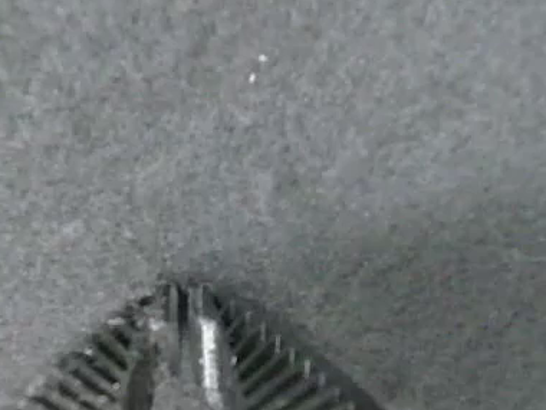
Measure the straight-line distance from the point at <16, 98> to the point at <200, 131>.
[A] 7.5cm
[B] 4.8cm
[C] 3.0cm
[C] 3.0cm
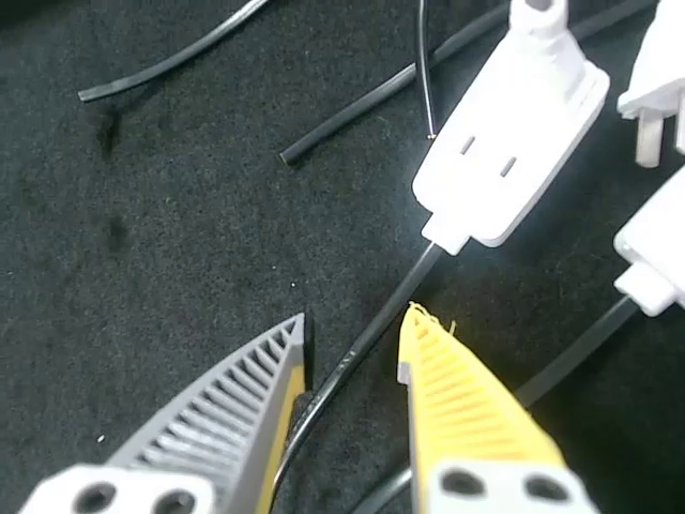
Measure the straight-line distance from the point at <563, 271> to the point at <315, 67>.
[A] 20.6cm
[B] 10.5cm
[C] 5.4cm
[B] 10.5cm
